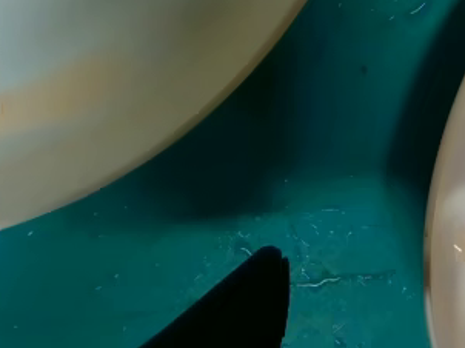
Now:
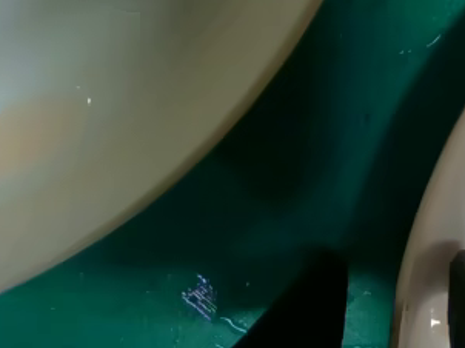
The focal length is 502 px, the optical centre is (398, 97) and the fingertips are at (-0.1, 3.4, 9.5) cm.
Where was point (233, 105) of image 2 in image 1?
[252, 57]
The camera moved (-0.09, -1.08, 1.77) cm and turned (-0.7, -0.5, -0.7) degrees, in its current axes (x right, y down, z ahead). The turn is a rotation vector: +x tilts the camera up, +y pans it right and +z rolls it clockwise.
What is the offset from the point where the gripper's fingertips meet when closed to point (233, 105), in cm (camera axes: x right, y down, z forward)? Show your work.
Match in image 1: (252, 57)
Lens distortion: small
Corrected for the turn = (252, 57) rotated by (0.7, 0.5, 0.7) degrees = (257, 49)
Disparity in y = 49 - 105 = -56 px
Pixels from centre = 49 - 97 = -48 px
Depth = (focal length * move down - pixels from centre * move ahead) / disparity = (502 * (-1.08) - (-48) * 1.77) / (-56) = (-542.16 - (-84.96)) / (-56) = -457.2 / (-56) = 8.2 cm
Right of the camera = (x - centre x) * depth / focal length = (233 - 398) * 8.2 / 502 = -2.7 cm
Down from the camera = (y - centre y) * depth / focal length = (105 - 97) * 8.2 / 502 = 0.1 cm
Offset = (right, down, depth) - fingertips = (-2.7, 0.1, 8.2) - (-0.1, 3.4, 9.5) = (-2.6, -3.3, -1.3) cm
Between the fingers? no
